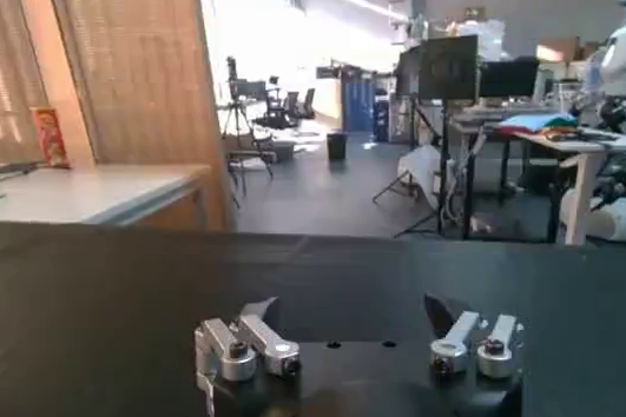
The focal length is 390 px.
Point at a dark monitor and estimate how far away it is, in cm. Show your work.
Position in the image: (509, 77)
Edge pixels: (509, 61), (509, 97)
Apparent size = 97 - 61 = 36 px
Physical size ≈ 36.2 cm
Depth = focal length × physical size / apparent size = 390 × 36.2 / 36 = 392.2 cm
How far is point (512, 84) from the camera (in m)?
3.966
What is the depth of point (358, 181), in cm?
434.3
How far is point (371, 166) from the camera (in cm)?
505.8
